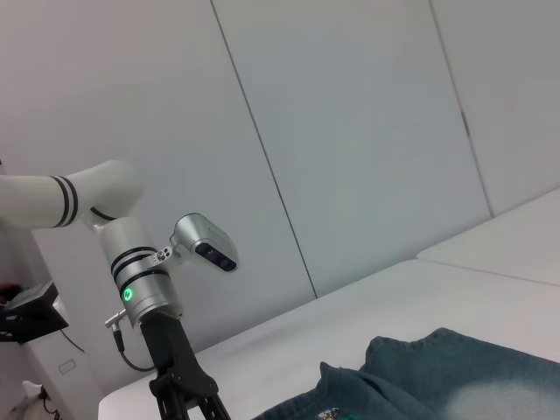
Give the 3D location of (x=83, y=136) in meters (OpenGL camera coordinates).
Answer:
(-0.317, 0.117, -0.841)

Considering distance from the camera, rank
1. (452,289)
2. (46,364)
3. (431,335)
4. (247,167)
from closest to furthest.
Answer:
(431,335), (452,289), (247,167), (46,364)

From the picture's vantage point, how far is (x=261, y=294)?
947 mm

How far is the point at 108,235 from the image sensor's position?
61.4 centimetres

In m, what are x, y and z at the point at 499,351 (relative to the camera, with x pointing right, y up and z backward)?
(0.222, -0.145, -0.554)

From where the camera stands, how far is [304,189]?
37.37 inches

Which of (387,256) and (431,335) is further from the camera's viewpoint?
(387,256)

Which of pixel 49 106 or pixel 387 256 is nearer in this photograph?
pixel 49 106

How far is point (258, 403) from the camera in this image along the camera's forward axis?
64.3cm

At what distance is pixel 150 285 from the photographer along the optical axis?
0.56 metres

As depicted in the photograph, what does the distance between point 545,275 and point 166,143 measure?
0.60 m

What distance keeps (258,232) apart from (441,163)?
1.241 ft

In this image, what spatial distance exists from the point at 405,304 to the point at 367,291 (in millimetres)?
113

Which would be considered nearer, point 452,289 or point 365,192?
point 452,289

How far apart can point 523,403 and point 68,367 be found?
3.007 ft

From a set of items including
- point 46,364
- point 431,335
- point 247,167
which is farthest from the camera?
point 46,364

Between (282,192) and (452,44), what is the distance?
427 mm

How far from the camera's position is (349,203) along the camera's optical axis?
97.5cm

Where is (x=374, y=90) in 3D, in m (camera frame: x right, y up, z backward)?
(0.164, 0.219, -0.967)

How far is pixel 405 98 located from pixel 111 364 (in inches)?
27.42

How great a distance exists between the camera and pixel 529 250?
32.31 inches

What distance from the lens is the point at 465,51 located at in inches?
39.63

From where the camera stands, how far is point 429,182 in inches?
39.90
